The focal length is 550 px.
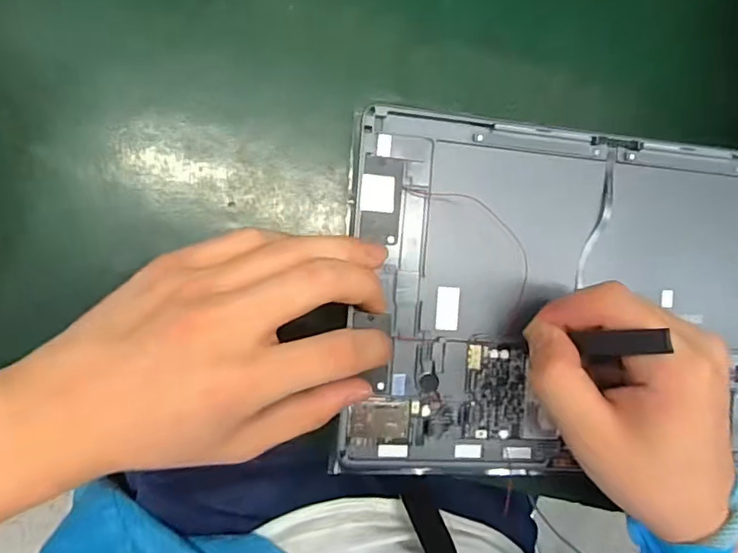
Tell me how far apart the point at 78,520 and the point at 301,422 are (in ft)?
0.969

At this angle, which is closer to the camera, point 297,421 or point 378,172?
point 297,421

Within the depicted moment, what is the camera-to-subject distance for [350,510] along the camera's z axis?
404 millimetres

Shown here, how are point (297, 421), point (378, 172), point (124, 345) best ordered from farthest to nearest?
point (378, 172) → point (297, 421) → point (124, 345)

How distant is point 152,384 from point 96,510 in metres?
0.288

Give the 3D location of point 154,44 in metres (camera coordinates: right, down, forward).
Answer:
(-0.102, -0.111, 0.271)

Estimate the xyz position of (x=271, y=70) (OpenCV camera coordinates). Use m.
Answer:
(-0.047, -0.101, 0.276)

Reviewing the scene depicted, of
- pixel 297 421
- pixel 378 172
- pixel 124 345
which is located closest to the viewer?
pixel 124 345

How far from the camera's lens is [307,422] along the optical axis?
0.236 m

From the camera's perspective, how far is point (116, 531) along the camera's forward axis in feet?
1.330

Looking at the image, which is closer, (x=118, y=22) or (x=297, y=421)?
(x=297, y=421)

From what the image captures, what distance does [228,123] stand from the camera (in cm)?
27.4

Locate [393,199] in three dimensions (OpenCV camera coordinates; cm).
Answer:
(1.2, -3.6, 26.0)

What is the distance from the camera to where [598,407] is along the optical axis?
21.6 centimetres

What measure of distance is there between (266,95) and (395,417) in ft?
0.555

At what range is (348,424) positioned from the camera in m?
0.257

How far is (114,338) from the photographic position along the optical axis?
0.209 metres

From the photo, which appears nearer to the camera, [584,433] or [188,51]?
[584,433]

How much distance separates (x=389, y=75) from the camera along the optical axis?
281 millimetres

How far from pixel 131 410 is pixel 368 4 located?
21.9 centimetres

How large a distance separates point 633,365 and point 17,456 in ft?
0.763

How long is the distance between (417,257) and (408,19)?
12.5 centimetres

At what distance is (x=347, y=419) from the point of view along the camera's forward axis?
25.7 cm
